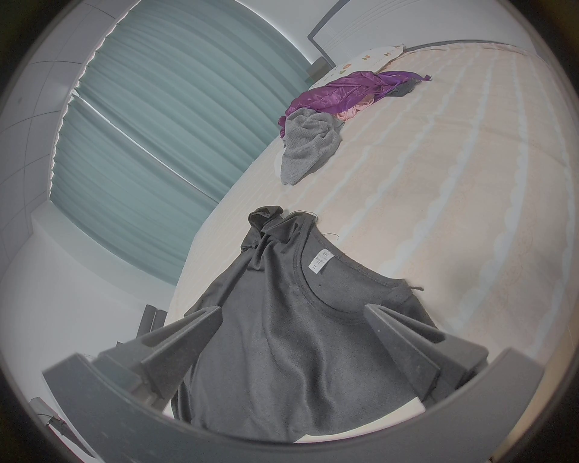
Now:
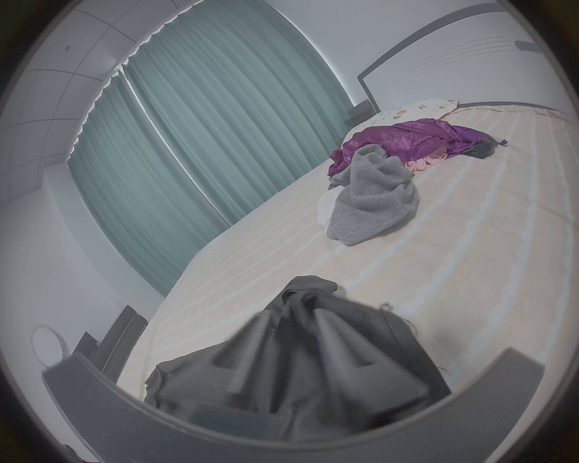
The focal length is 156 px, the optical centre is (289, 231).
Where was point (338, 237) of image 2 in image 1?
[286, 181]
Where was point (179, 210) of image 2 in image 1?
[169, 202]
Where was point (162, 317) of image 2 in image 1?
[181, 290]
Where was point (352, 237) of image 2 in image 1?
[293, 178]
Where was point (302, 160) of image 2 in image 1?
[271, 127]
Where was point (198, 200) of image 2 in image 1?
[184, 188]
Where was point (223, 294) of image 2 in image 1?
[221, 247]
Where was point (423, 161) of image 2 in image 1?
[354, 109]
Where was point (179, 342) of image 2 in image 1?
[197, 293]
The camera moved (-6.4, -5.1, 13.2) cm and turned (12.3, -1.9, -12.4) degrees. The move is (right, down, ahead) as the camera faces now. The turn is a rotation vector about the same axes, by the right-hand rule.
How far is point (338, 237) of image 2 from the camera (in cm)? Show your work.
Match in image 1: (286, 181)
Lens distortion: small
Corrected for the turn = (286, 181) rotated by (-12.3, 1.9, 12.4) degrees = (298, 217)
Parallax in x = 298 - 338 = -40 px
Pixels from centre = 298 - 289 = 9 px
Depth = (focal length · move right - pixels from centre · move ahead) / parallax = (156 · (-6.4) - 9 · 13.2) / (-40) = (-998.4 - 118.8) / (-40) = -1117.2 / (-40) = 27.9 cm
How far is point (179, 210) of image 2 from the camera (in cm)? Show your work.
Match in image 1: (169, 202)
Lens distortion: too large to triangulate
Depth ≈ 139.8 cm
